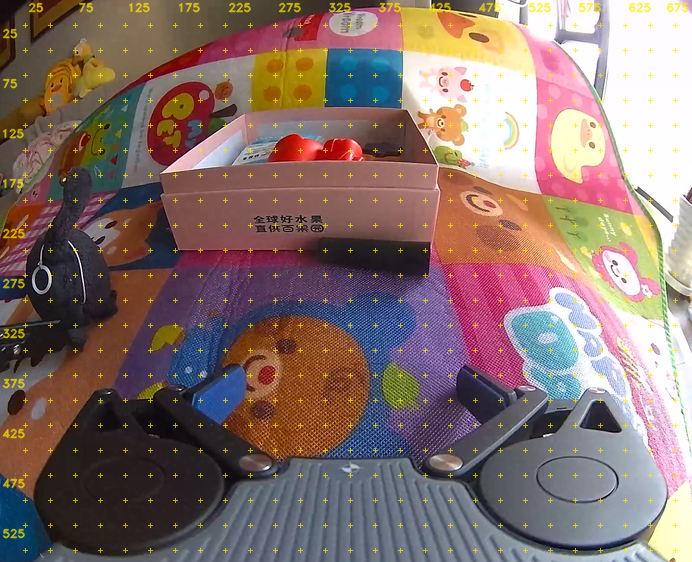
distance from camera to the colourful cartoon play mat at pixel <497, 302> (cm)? ~19 cm
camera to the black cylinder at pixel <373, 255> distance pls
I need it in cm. ~21 cm
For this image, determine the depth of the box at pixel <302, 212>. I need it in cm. ~21 cm
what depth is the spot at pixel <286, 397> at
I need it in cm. ~14 cm
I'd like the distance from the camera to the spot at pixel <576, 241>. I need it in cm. ~32 cm
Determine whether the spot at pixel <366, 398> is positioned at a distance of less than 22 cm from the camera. Yes
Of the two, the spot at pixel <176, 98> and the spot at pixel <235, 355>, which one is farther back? The spot at pixel <176, 98>
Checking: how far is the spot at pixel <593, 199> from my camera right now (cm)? ~37 cm
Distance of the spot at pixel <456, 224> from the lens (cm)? ~25 cm
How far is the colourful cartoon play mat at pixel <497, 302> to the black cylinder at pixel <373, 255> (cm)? ~8 cm
